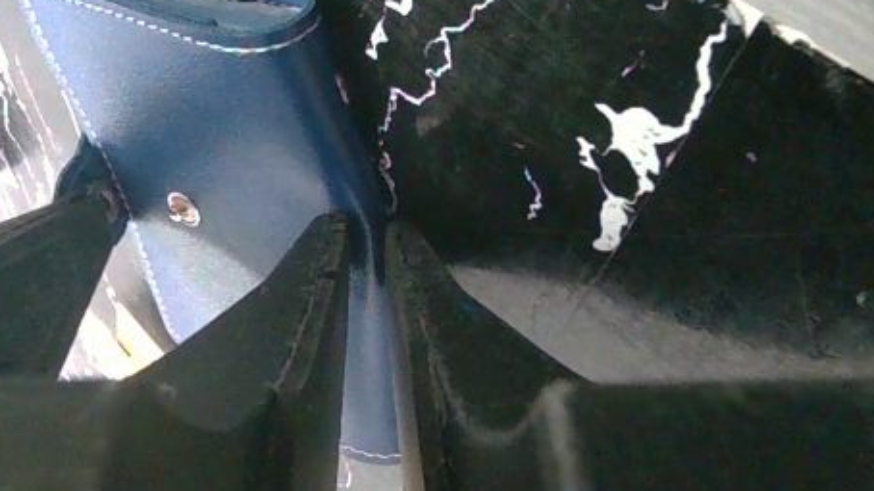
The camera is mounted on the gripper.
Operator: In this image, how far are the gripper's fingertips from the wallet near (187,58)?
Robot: 4.4 centimeters
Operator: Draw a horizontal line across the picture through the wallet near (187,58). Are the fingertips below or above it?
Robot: below
